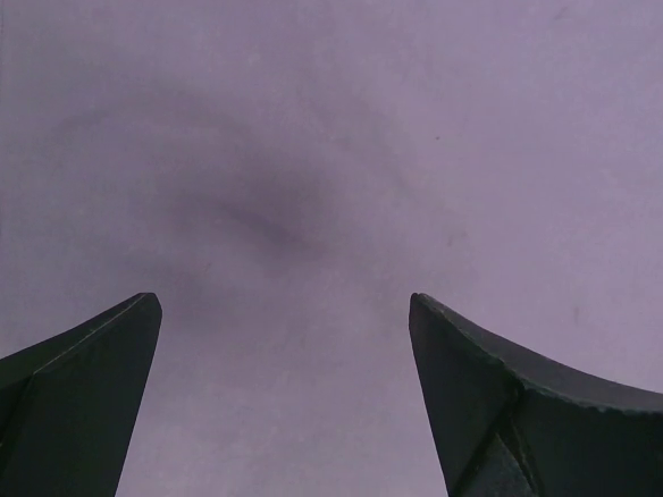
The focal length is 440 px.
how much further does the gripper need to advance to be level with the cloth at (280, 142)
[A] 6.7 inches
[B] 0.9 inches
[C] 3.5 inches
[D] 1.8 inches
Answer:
C
